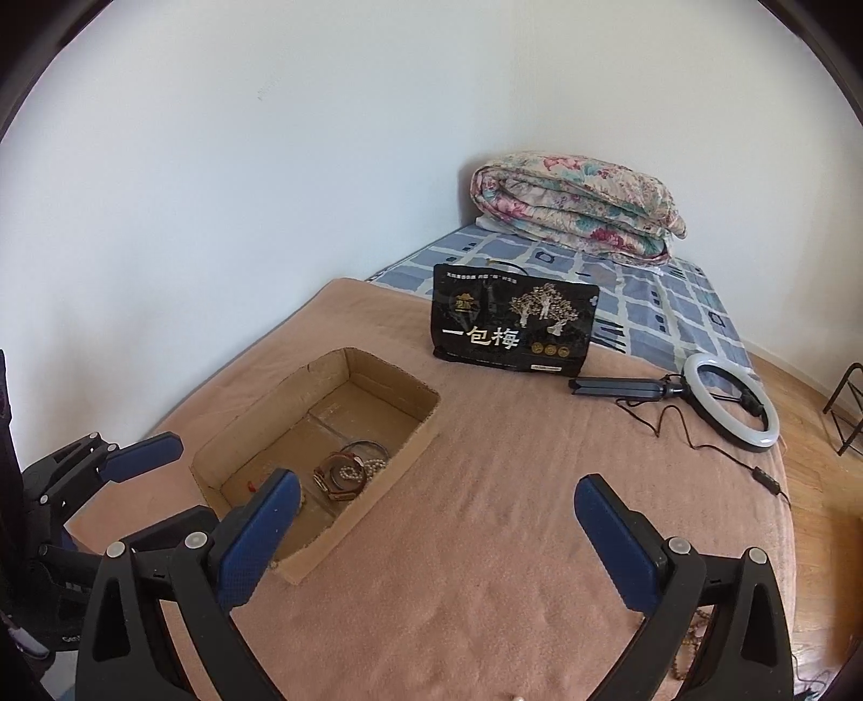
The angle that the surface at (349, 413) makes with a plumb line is 88°.
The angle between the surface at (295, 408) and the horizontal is 76°.
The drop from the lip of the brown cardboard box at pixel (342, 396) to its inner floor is 5.6 centimeters.
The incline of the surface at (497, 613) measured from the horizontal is 0°.
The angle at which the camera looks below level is 37°.
